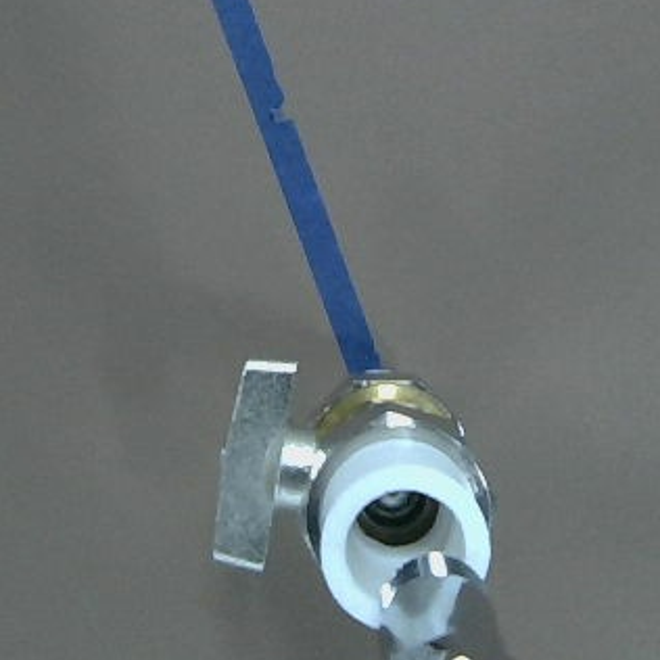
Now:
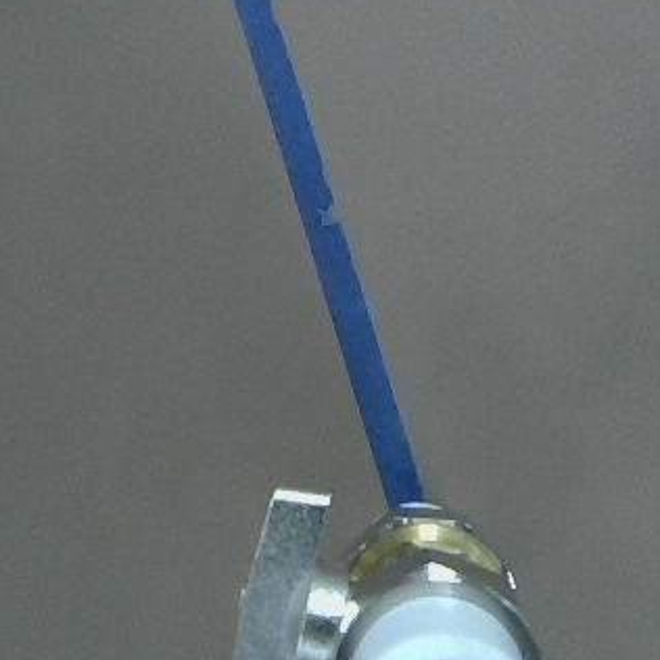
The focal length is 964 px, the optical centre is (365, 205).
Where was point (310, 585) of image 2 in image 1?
[282, 441]
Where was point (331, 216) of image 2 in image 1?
[283, 113]
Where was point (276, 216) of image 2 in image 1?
[231, 116]
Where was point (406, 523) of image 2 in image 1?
[365, 385]
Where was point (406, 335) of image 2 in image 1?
[358, 220]
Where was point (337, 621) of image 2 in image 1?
[308, 469]
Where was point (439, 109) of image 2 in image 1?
[379, 8]
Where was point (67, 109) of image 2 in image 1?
[23, 22]
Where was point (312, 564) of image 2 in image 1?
[283, 424]
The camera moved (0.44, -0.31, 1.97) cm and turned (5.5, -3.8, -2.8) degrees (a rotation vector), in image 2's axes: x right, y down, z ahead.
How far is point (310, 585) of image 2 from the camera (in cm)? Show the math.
Match in image 1: (282, 441)
Lens distortion: small
Without the rotation = (282, 441) rotated by (-5.5, 3.8, 2.8) degrees = (331, 538)
Shift in y = 538 - 585 = -47 px
Pixels from centre = 538 - 205 = 333 px
Depth = (focal length * move down - pixels from centre * move ahead) / shift = (964 * (-0.31) - 333 * 1.97) / (-47) = (-298.84 - 656.01) / (-47) = -954.85 / (-47) = 20.3 cm
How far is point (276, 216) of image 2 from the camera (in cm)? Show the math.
Match in image 1: (231, 116)
Lens distortion: small
Without the rotation = (231, 116) rotated by (-5.5, 3.8, 2.8) degrees = (298, 204)
Shift in x = 298 - 276 = 22 px
Pixels from centre = 298 - 365 = -67 px
Depth = (focal length * move right - pixels from centre * move ahead) / shift = (964 * 0.44 - (-67) * 1.97) / 22 = (424.16 - (-131.99)) / 22 = 556.15 / 22 = 25.3 cm
